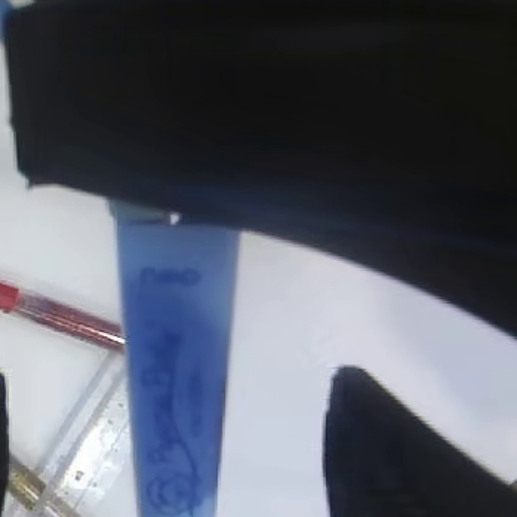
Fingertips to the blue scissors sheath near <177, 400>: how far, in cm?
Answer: 1.2cm
